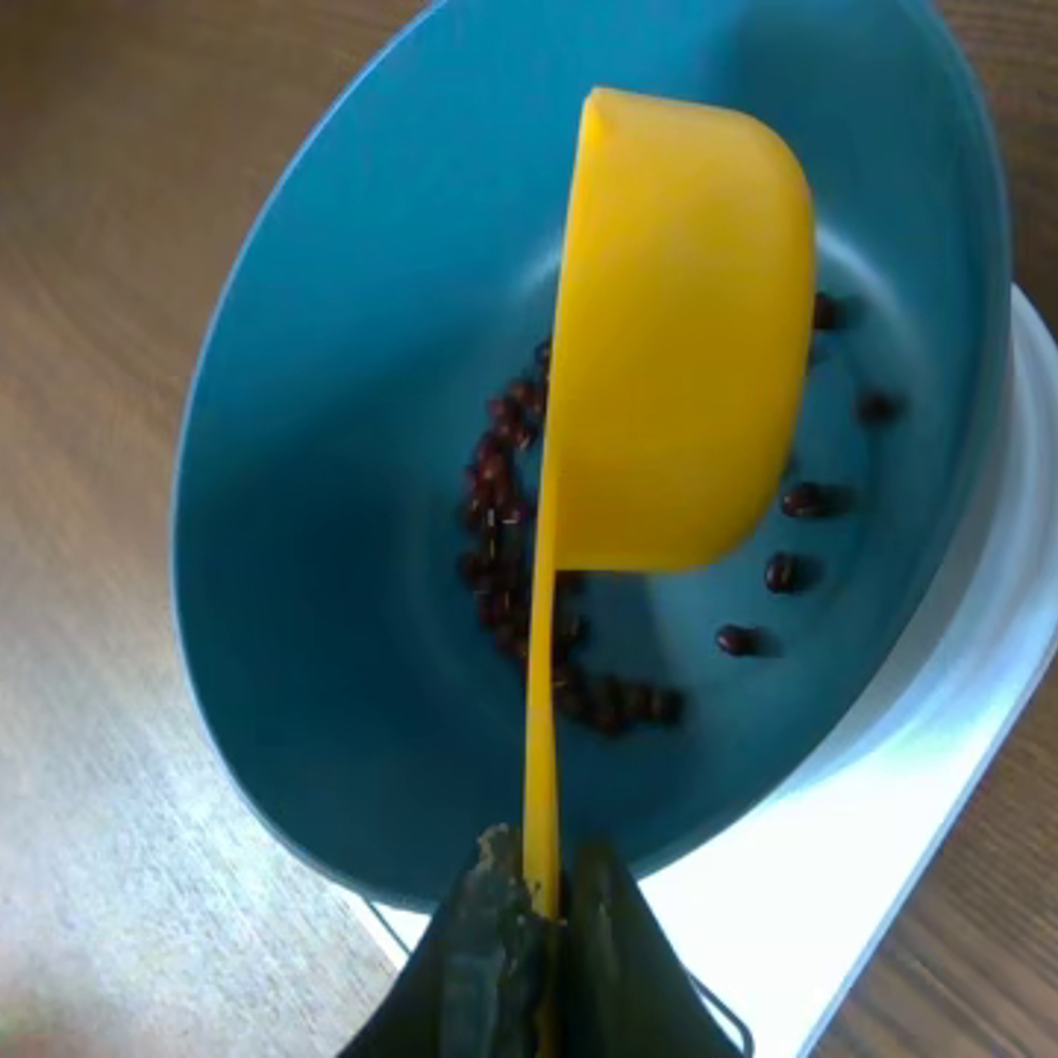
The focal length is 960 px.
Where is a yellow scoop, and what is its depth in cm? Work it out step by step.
Pixel: (689, 254)
Edge pixels: (554, 364), (799, 388)
Size in pixels = sqrt((799 - 554)^2 + (388 - 364)^2) = 246 px
True size ≈ 3.2 cm
Distance from the camera = focal length * true size / size in pixels = 960 * 3.2 / 246 = 12.5 cm
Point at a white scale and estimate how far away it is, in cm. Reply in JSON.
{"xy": [833, 847], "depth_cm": 18.4}
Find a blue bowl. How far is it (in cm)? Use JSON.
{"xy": [386, 298], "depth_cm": 22.9}
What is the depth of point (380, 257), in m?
0.223
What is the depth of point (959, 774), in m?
0.177
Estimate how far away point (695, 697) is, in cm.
19.1
